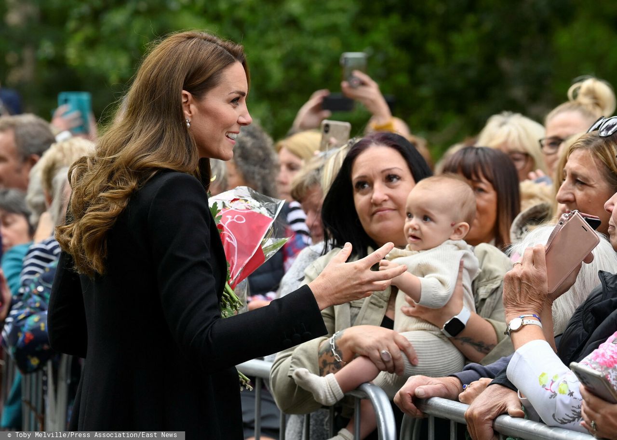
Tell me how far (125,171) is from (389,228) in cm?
262

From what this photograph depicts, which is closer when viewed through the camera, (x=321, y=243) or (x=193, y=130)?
(x=193, y=130)

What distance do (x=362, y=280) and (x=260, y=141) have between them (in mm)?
6953

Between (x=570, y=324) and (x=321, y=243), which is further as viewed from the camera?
(x=321, y=243)

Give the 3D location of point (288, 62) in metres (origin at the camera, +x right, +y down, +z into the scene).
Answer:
(-0.32, -2.48, 27.37)

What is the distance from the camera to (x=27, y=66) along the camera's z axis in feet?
151

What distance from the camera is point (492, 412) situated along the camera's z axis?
5.58 m

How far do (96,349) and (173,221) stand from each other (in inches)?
25.0

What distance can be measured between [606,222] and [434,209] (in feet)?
2.86

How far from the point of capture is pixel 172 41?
5.88 meters

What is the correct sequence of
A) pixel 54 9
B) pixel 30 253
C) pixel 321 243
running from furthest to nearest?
1. pixel 54 9
2. pixel 30 253
3. pixel 321 243

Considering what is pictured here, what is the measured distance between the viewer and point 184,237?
17.0 ft

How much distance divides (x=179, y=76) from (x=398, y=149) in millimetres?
2621

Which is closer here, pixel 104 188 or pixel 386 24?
pixel 104 188

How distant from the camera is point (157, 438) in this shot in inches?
213

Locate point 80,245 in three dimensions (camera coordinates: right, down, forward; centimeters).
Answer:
(-72, 8, 550)

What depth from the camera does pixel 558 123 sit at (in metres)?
11.2

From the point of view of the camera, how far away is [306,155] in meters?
13.5

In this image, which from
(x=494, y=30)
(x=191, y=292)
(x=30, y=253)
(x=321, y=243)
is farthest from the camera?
(x=494, y=30)

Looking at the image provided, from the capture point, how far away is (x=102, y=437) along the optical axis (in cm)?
548

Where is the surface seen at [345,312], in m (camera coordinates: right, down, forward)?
(0.16, 0.40, 7.53)

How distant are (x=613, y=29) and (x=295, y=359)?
22284 mm

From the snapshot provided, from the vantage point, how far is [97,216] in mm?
5348
